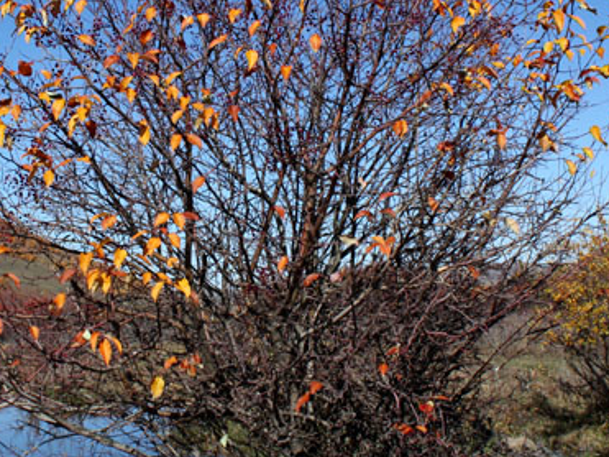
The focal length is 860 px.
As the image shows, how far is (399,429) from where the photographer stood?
4732mm

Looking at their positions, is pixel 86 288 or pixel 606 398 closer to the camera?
pixel 86 288

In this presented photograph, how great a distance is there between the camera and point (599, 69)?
478cm

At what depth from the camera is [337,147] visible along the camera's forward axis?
497 cm

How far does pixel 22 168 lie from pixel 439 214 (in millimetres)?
2439

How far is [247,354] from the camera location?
16.0ft

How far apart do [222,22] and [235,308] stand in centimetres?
171

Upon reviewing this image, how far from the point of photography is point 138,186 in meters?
5.22

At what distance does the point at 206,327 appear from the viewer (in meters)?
4.95

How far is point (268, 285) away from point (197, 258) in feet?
1.80

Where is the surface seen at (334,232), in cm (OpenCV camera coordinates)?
(17, 2, 513)

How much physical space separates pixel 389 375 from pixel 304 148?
1.32 metres

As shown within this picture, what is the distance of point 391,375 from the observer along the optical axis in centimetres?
491

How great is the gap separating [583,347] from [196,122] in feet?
35.2

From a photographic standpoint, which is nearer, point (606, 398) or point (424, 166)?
point (424, 166)

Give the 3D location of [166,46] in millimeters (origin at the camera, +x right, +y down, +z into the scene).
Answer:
(-814, -1075, 5015)

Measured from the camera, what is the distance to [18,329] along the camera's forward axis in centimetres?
450

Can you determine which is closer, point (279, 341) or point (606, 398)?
point (279, 341)

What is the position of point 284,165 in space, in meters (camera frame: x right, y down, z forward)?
(-0.11, -0.36, 4.85)

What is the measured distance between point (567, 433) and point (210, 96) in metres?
11.2

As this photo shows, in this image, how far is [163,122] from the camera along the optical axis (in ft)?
16.4
